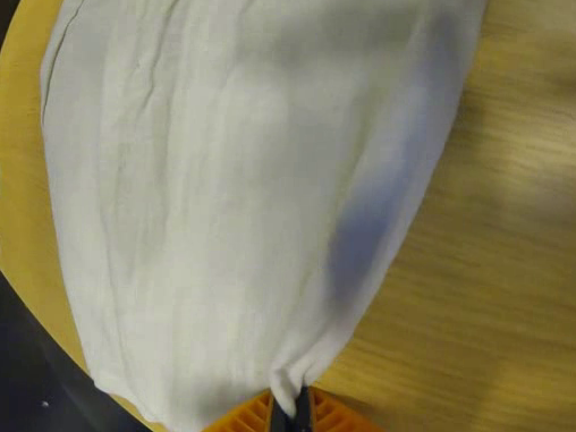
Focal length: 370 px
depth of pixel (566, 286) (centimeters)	8.0
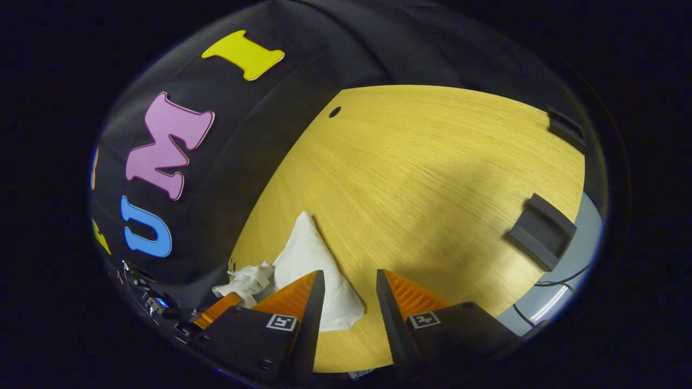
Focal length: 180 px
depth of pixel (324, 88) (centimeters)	51.6
